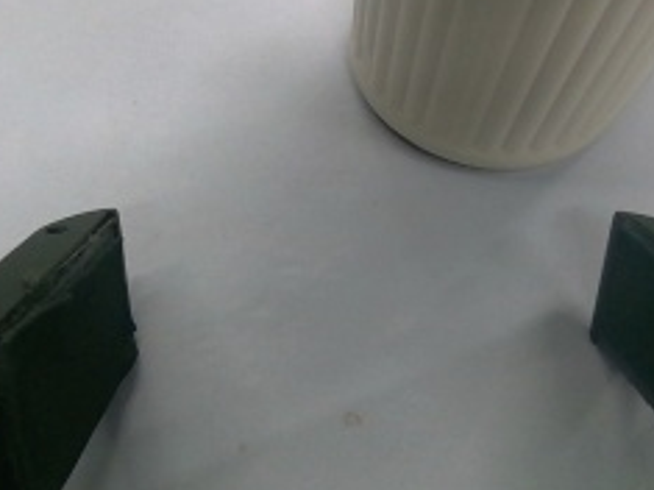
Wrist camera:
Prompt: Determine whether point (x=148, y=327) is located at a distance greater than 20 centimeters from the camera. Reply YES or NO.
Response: NO

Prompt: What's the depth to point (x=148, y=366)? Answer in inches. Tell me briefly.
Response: Point (x=148, y=366) has a depth from the camera of 4.0 inches.

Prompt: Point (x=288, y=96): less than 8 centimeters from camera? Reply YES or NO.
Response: NO

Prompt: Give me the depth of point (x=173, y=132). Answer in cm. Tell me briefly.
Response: The estimated depth of point (x=173, y=132) from the camera is 12.0 centimeters.

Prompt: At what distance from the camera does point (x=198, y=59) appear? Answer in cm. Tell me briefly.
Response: In this image, the depth of point (x=198, y=59) is roughly 12.7 centimeters.

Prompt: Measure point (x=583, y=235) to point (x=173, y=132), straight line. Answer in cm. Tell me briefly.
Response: As the crow flies, point (x=583, y=235) to point (x=173, y=132) is 8.1 centimeters.

